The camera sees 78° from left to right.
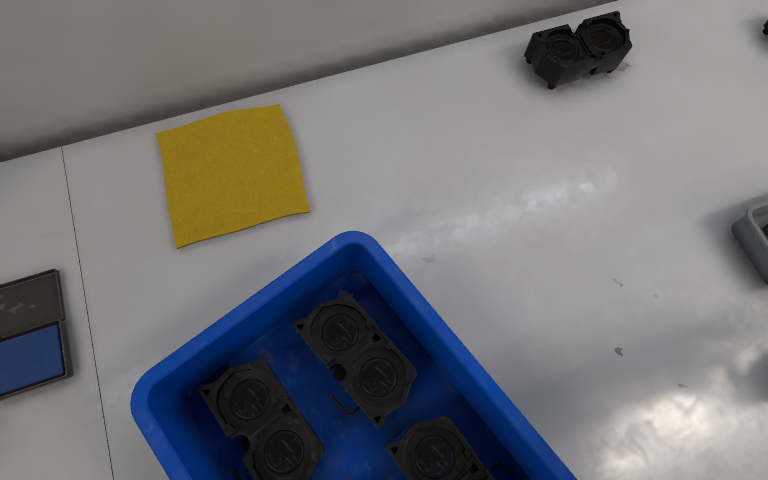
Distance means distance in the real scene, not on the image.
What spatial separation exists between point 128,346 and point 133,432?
0.103 m

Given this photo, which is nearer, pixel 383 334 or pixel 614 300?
pixel 383 334

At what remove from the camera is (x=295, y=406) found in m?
0.524

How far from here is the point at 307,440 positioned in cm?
51.7

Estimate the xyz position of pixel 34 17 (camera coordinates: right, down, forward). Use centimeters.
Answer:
(-38.6, -24.6, 52.4)

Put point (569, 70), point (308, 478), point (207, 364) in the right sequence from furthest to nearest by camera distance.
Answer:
point (569, 70), point (207, 364), point (308, 478)

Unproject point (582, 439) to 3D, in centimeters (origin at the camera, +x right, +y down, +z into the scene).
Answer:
(24.3, 24.5, 58.1)

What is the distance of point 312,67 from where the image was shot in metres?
0.749

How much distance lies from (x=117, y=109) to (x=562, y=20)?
28.62 inches

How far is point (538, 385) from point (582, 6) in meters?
0.669

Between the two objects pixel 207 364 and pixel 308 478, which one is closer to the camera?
pixel 308 478

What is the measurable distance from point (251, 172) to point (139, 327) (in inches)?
9.97

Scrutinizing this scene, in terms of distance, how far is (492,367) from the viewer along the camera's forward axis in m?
0.606

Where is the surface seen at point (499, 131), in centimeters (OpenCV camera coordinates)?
(17.8, -16.7, 72.9)

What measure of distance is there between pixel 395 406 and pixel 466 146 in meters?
0.394

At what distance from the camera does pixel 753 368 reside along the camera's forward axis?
62.1cm

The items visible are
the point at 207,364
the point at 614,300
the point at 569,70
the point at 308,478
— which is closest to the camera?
the point at 308,478

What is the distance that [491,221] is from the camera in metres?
0.677

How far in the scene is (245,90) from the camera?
74.4cm

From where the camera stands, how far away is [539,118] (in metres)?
0.741

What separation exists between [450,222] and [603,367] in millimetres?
274

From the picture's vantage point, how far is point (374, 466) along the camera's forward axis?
552 mm

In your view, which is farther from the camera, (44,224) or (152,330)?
(44,224)
